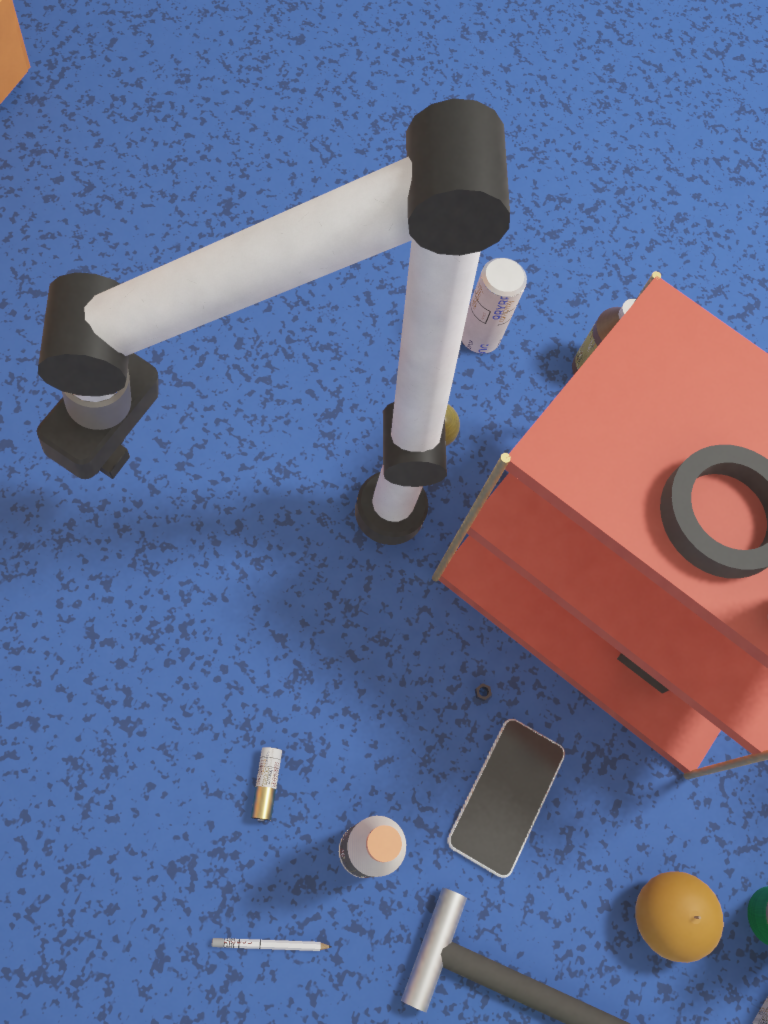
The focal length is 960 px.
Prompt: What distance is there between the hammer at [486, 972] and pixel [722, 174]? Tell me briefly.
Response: Roughly 43.3 inches.

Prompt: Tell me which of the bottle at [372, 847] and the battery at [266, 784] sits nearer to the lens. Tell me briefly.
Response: The bottle is closer.

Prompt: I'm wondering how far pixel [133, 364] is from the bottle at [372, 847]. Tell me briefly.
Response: Looks like 18.4 inches.

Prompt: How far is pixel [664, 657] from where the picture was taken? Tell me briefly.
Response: That's 35.9 inches.

